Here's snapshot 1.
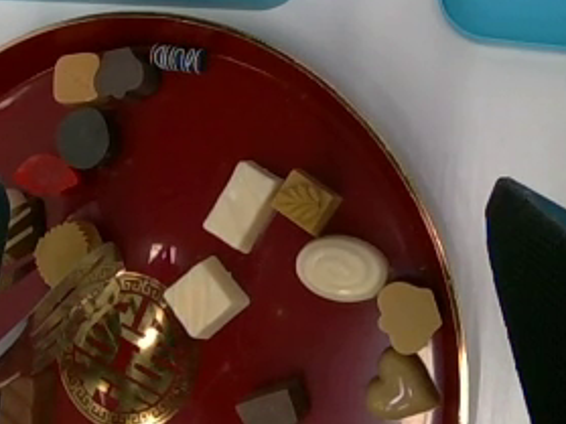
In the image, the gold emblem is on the left.
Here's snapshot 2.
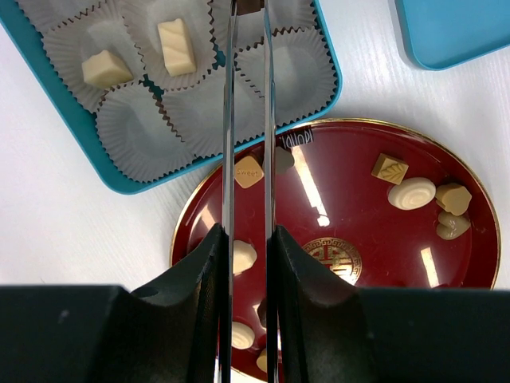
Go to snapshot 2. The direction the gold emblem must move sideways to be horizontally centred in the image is left.
